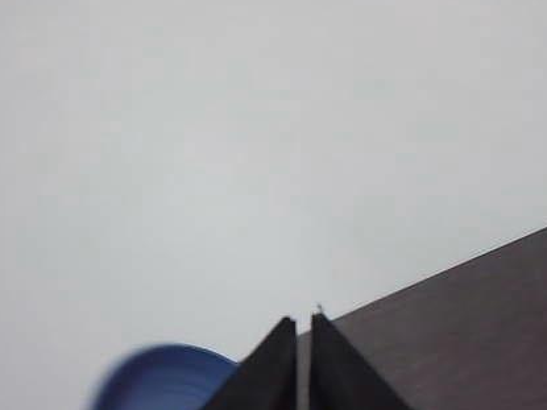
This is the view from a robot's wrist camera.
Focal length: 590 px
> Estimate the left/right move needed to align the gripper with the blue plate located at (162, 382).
8.7 centimetres left or so.
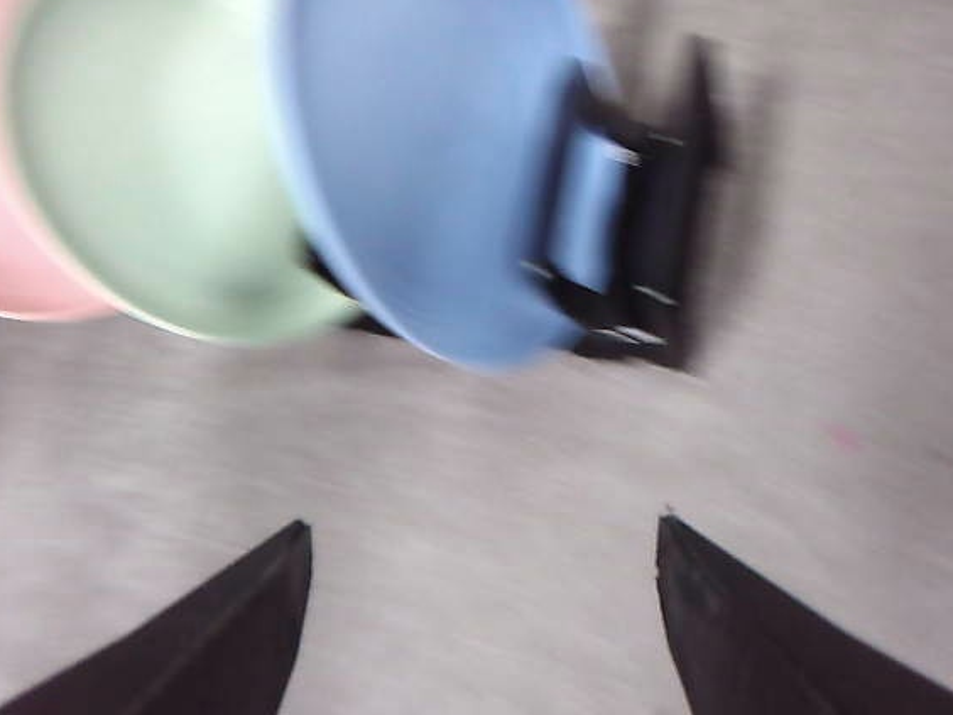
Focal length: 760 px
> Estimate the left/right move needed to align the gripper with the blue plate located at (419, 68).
2.4 centimetres left or so.
